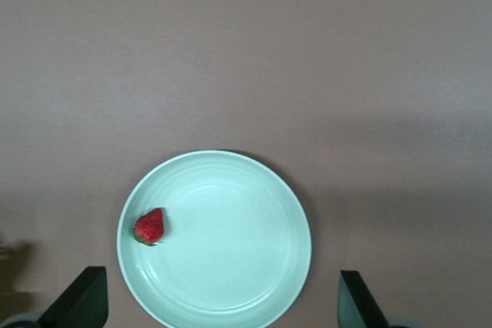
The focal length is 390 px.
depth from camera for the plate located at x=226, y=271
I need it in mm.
About 421 millimeters.
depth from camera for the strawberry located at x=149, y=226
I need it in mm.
About 398 millimeters.
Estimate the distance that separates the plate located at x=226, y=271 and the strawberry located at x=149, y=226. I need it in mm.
About 96 millimeters.
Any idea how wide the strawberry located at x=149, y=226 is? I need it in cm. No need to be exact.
About 3 centimeters.
